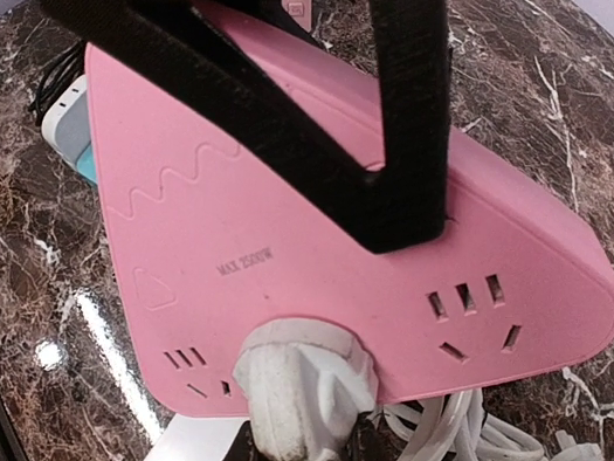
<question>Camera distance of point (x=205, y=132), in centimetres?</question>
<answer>7.5cm</answer>
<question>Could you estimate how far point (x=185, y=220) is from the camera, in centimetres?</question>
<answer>8.8cm</answer>
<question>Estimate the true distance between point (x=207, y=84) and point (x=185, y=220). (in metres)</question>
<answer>0.038m</answer>
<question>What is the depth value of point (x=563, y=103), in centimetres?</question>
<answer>30.2cm</answer>
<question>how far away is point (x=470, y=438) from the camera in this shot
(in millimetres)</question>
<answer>163mm</answer>
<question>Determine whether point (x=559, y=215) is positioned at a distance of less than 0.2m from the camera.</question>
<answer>Yes</answer>
